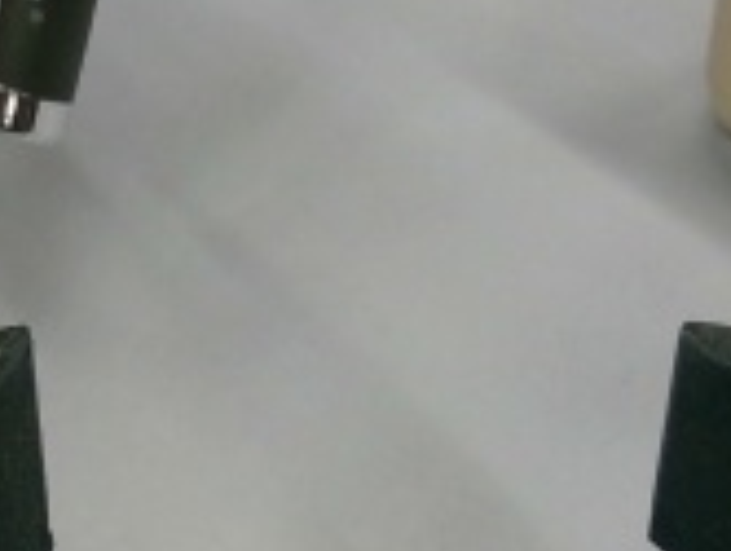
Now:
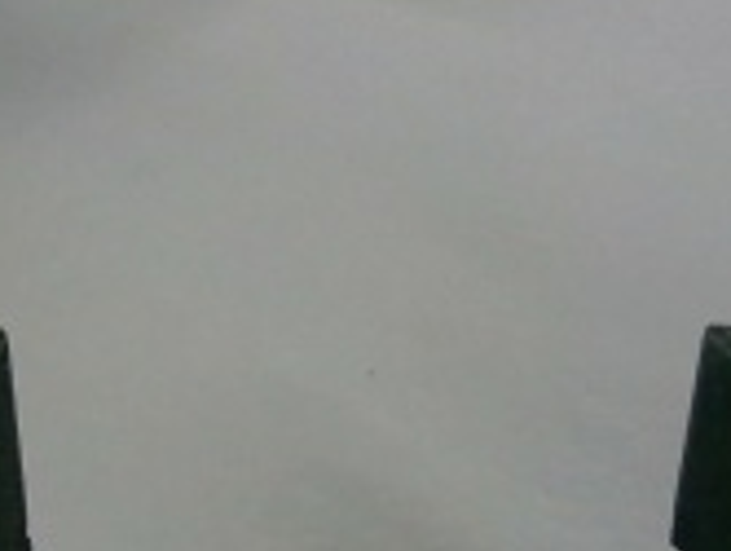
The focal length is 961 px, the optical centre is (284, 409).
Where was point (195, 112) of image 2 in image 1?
out of view
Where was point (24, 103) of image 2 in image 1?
[483, 478]
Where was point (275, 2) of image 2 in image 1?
out of view
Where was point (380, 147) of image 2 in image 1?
out of view
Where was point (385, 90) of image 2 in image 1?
out of view
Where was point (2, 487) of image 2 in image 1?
on the gripper
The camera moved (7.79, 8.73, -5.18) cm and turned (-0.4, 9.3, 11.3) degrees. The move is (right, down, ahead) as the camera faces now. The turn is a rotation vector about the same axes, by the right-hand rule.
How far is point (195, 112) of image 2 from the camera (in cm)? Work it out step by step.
Match in image 1: out of view, so can't triangulate
Depth by eye: about 23.6 cm
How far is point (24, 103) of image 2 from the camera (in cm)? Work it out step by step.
Match in image 1: (483, 478)
Lens distortion: small
With the camera's turn undone = (483, 478) rotated by (0.4, -9.3, -11.3) degrees = (334, 446)
Disparity in y = 446 - 103 = 343 px
Pixels from centre = 446 - 409 = 37 px
Depth = (focal length * move down - pixels from centre * move ahead) / disparity = (961 * 8.73 - 37 * (-5.18)) / 343 = (8389.53 - (-191.66)) / 343 = 8581.19 / 343 = 25.0 cm
